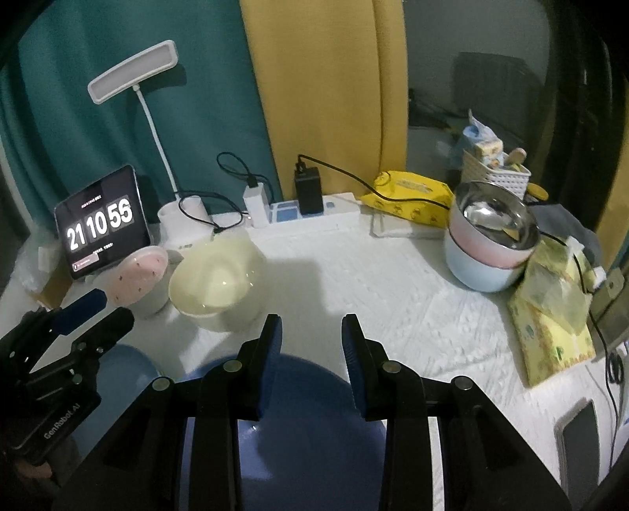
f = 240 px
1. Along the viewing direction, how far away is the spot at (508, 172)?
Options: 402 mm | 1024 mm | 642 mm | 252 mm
252 mm
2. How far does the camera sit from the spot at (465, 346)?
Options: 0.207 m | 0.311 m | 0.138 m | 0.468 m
0.207 m
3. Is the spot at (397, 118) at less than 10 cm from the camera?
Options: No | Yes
No
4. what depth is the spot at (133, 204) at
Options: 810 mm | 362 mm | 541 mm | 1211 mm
362 mm
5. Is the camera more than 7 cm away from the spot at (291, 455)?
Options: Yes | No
Yes
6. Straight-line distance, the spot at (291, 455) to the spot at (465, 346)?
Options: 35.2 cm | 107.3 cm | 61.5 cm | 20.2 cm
20.2 cm
